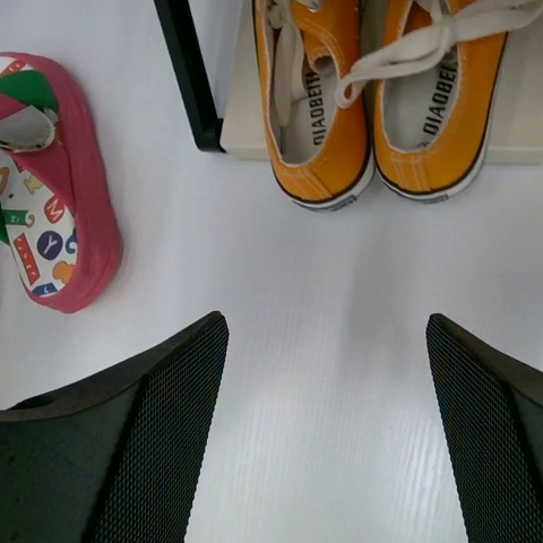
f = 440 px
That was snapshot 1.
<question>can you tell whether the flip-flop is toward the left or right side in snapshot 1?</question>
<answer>Left.</answer>
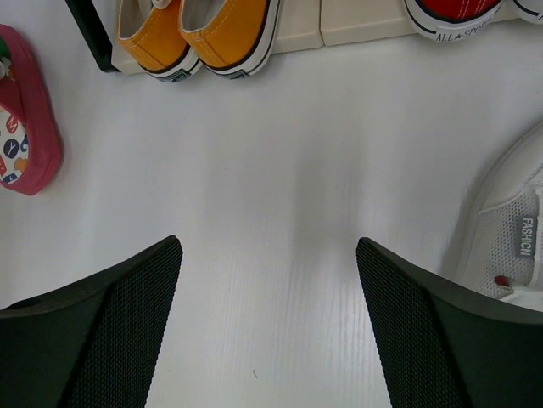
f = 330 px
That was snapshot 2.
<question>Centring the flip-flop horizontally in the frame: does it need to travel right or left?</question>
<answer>Right.</answer>
